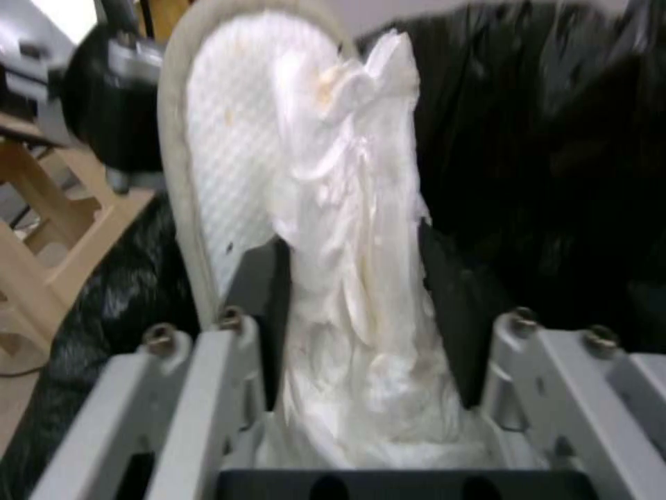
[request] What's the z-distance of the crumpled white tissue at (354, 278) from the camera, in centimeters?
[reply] The crumpled white tissue at (354, 278) sits about 10.7cm away.
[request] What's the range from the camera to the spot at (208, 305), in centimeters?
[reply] Approximately 13.2cm.
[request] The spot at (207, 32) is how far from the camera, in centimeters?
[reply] The camera is 12.7cm from the spot at (207, 32).
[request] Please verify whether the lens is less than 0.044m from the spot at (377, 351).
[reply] no
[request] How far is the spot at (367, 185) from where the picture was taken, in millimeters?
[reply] 110mm, roughly.
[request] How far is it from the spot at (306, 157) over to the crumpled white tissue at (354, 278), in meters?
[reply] 0.032m or so.
